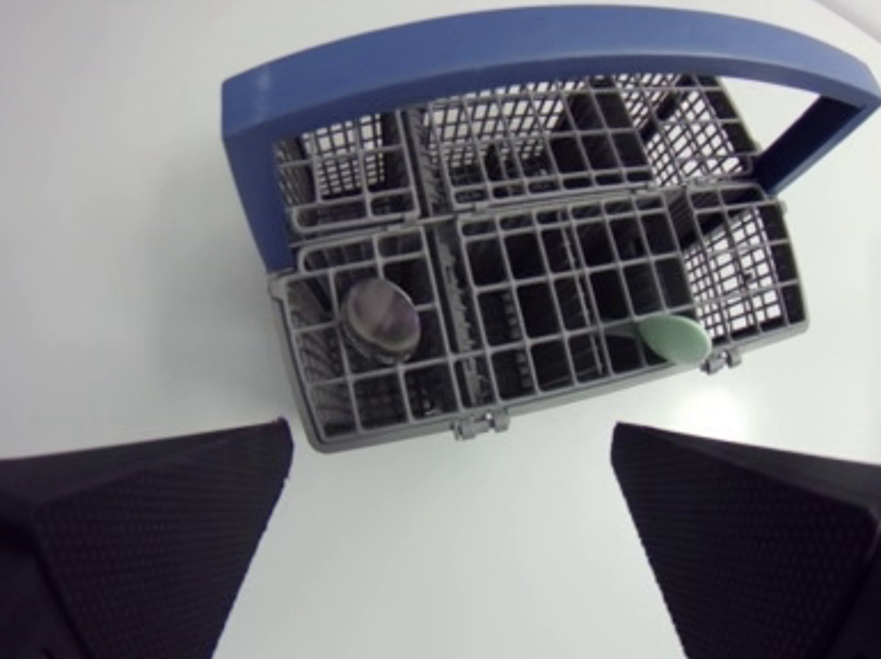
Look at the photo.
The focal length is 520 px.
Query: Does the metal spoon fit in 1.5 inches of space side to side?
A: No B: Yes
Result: B
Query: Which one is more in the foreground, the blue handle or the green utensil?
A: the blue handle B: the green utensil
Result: A
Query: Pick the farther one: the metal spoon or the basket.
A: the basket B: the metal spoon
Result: A
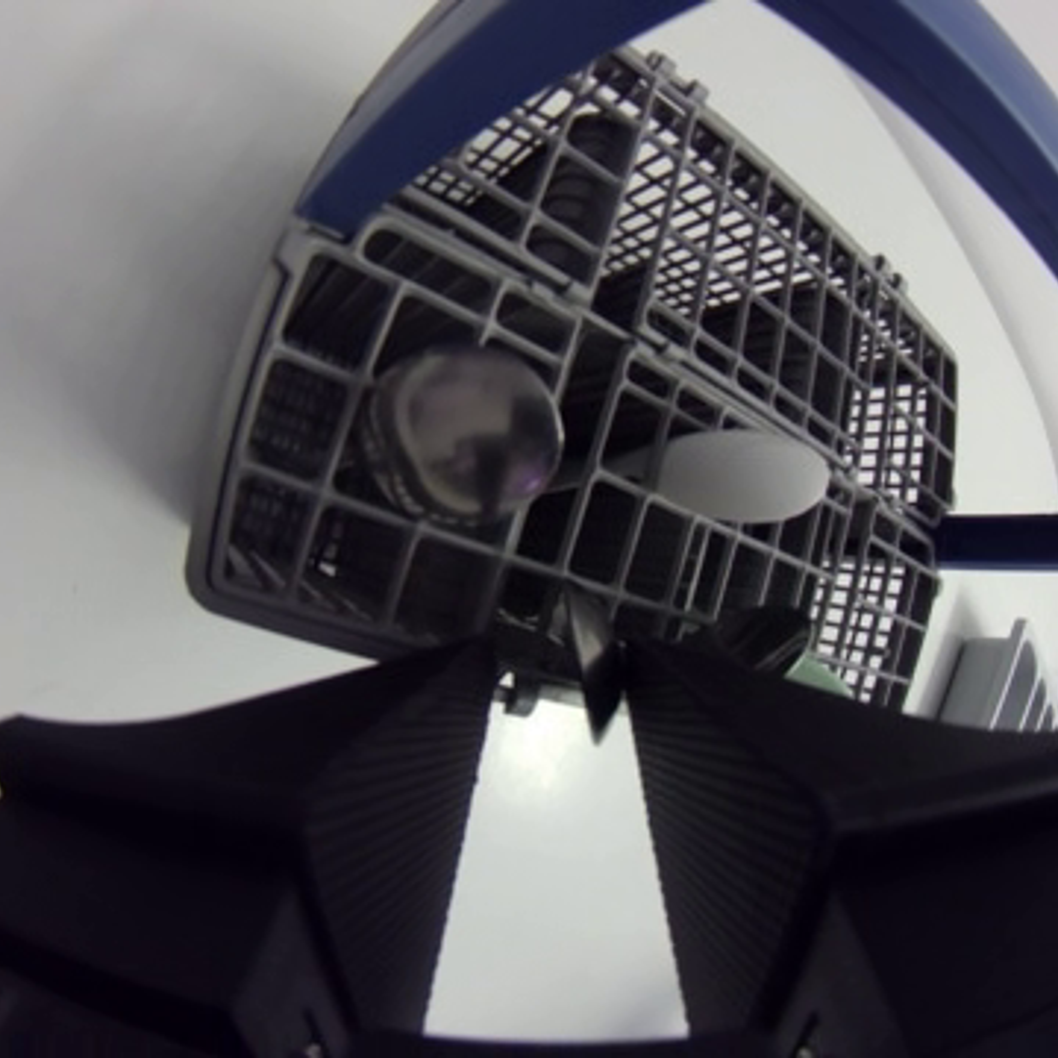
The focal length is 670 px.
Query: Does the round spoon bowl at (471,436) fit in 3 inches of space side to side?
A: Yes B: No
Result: A
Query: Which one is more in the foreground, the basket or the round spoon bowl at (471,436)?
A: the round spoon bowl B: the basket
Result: A
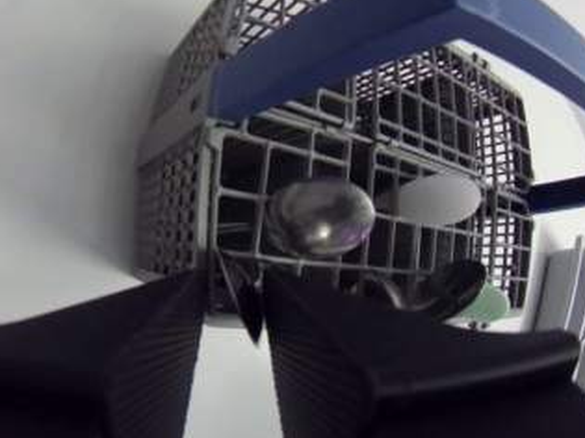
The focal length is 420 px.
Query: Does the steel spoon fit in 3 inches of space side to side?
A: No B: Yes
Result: B
